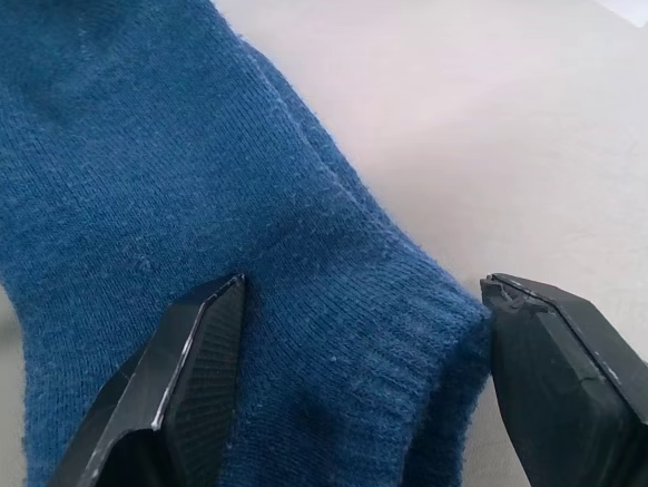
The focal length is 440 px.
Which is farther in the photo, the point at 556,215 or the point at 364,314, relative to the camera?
the point at 556,215

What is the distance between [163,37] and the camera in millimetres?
118

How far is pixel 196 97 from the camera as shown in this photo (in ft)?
0.37

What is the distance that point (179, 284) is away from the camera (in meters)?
0.10

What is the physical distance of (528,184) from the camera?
136mm

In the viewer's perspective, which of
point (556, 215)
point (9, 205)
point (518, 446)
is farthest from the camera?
point (556, 215)

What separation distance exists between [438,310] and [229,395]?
43mm

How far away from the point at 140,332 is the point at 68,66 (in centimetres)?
8.0

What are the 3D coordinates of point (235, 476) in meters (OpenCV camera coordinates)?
(-0.017, 0.045, 0.084)

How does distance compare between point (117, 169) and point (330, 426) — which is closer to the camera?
point (330, 426)

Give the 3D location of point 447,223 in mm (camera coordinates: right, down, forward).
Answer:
(34, -6, 121)

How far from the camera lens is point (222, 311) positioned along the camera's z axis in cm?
8.3

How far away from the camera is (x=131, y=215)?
101 millimetres

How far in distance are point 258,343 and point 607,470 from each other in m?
0.06

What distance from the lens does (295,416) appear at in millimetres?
86

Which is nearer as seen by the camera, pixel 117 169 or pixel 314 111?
pixel 117 169

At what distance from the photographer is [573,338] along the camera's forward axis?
6.8 cm

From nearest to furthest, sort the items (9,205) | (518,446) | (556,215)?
(518,446) < (9,205) < (556,215)

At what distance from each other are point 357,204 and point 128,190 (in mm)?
55

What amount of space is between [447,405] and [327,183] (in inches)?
2.09

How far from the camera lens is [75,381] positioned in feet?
0.29

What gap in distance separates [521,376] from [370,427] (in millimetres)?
28

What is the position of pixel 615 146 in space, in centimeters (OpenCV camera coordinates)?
(10.2, -3.4, 15.1)
